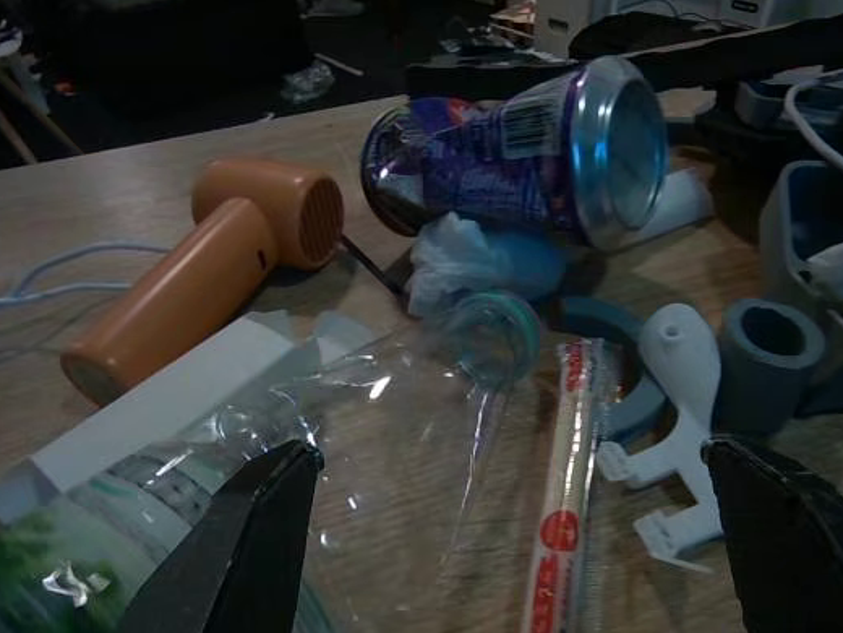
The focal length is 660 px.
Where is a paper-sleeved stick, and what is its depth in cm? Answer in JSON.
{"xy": [558, 538], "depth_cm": 17.0}
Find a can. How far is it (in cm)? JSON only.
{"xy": [527, 140], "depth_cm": 22.7}
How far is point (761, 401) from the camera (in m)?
0.205
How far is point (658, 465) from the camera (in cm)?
19.1
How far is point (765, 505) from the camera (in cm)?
8.8
